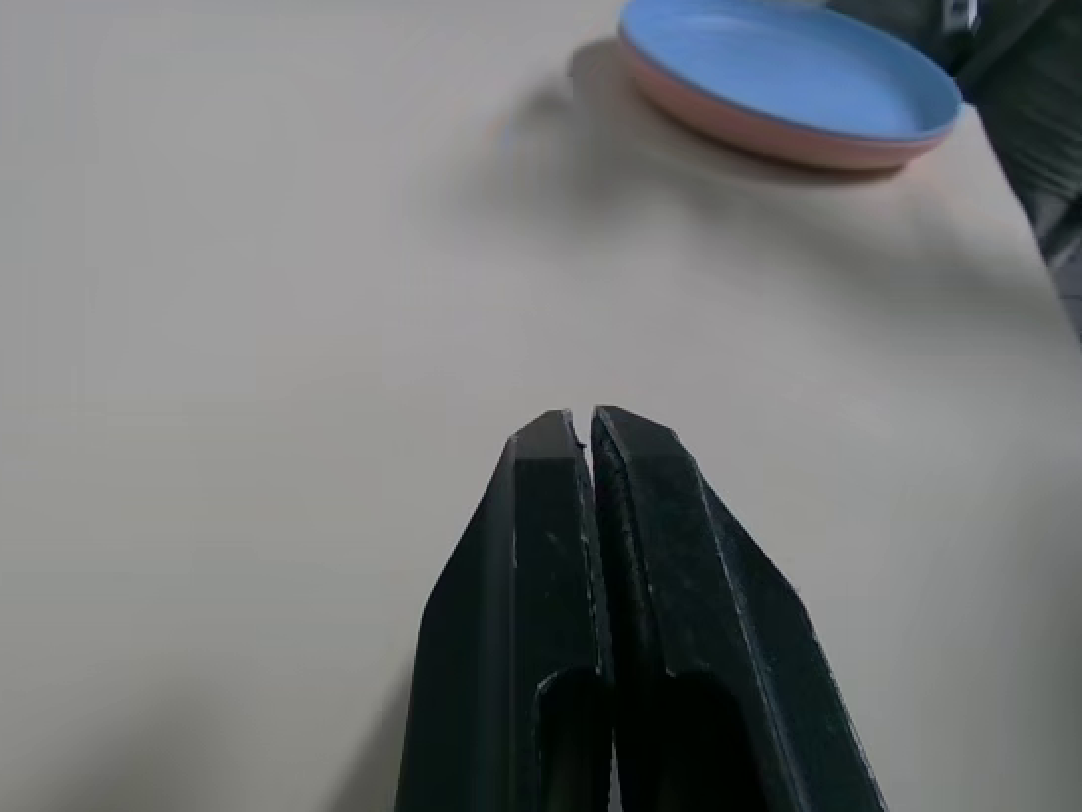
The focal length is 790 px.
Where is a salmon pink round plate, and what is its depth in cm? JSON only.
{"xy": [767, 135], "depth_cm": 35.9}
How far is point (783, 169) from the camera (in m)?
0.374
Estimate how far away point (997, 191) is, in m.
0.405
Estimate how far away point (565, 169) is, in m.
0.335
